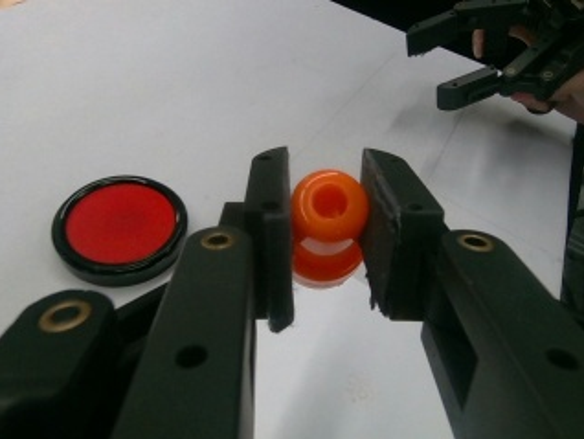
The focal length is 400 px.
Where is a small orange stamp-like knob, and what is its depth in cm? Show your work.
Position in the image: (327, 197)
Opposite edges: (330, 171), (330, 285)
Size in pixels = 285 - 171 = 114 px
True size ≈ 3.1 cm
Depth = focal length × true size / size in pixels = 400 × 3.1 / 114 = 10.9 cm
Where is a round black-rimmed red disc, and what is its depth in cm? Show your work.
Position in the image: (120, 221)
Opposite edges: (52, 231), (184, 231)
Size in pixels = 184 - 52 = 132 px
True size ≈ 6.5 cm
Depth = focal length × true size / size in pixels = 400 × 6.5 / 132 = 19.7 cm
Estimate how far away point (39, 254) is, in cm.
20.6
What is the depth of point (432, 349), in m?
0.082
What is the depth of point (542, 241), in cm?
28.7
